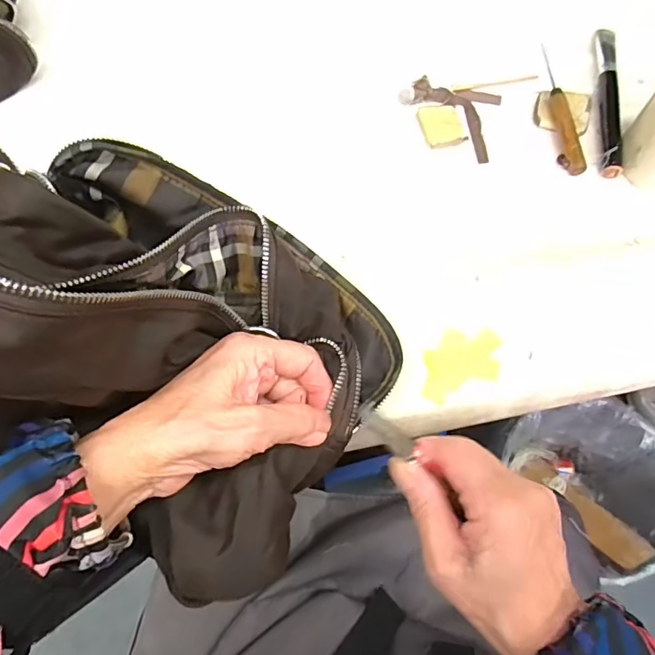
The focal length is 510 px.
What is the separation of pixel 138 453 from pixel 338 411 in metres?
0.102

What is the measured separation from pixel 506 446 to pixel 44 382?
64.4 centimetres

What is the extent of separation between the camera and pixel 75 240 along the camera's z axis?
22.3cm

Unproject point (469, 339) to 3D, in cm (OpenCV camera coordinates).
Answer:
(8.8, 0.8, 31.6)

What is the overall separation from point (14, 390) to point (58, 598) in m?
0.093

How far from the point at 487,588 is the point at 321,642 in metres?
0.200

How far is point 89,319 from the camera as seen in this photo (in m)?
0.194

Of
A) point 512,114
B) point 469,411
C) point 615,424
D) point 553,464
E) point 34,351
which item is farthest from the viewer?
point 553,464

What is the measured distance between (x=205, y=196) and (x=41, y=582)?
0.632 feet

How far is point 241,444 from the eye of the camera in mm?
224

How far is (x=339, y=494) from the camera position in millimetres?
479

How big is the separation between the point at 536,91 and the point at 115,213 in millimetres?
324

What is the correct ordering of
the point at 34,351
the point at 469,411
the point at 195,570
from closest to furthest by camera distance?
the point at 34,351 < the point at 195,570 < the point at 469,411

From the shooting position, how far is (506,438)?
70.4 centimetres

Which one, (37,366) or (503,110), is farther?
(503,110)

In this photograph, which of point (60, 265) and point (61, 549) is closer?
point (61, 549)

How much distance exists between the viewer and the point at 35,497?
189mm

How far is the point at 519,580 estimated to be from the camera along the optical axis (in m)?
0.226

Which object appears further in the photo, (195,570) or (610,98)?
(610,98)

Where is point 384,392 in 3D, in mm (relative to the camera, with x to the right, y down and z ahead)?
(32, 36, 283)

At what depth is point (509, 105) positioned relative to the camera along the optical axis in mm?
392

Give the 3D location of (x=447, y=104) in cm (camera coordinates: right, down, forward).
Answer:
(9.2, -17.0, 38.7)

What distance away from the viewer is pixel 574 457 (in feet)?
2.629
